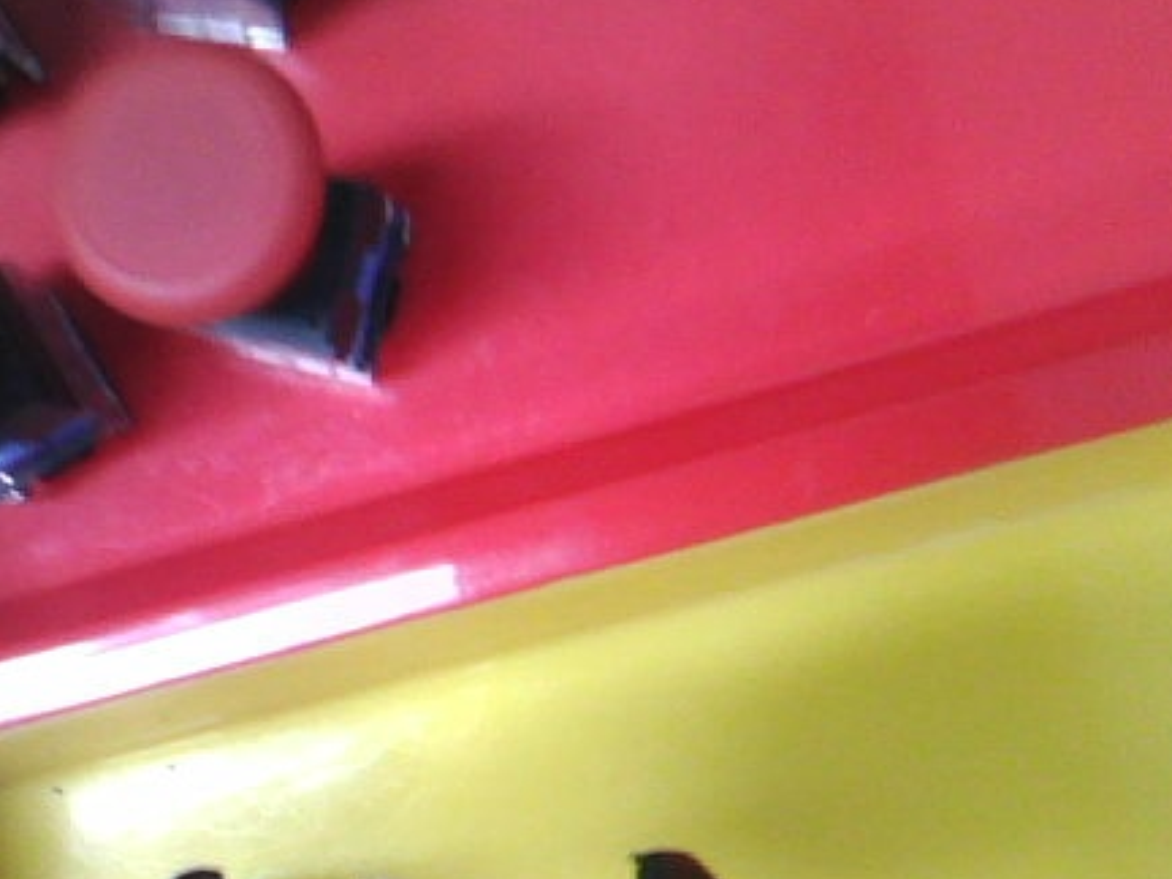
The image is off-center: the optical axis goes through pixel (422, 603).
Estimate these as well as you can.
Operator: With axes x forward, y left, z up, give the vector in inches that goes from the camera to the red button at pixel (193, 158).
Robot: 7.1, 1.2, 2.3
